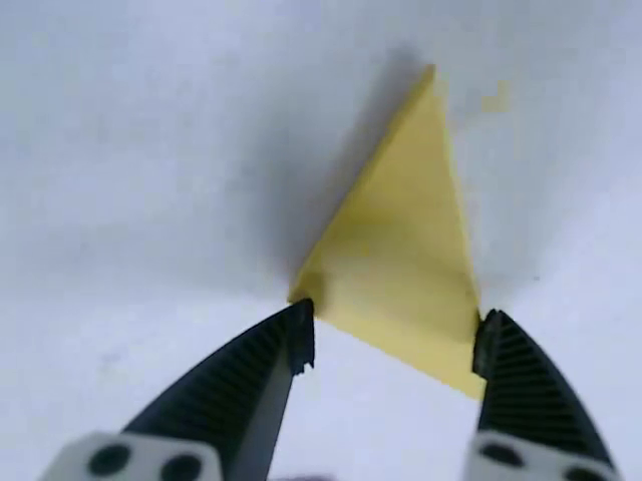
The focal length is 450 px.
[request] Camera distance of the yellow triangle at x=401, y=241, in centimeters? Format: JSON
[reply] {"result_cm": 11.9}
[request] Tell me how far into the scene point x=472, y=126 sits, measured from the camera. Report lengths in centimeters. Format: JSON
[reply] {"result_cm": 10.7}
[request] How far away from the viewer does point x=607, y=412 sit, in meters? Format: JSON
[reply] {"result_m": 0.147}
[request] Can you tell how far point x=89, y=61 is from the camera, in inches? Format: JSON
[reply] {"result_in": 4.1}
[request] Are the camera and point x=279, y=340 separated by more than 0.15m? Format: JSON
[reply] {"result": false}
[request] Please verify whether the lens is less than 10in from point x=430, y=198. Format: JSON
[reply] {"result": true}
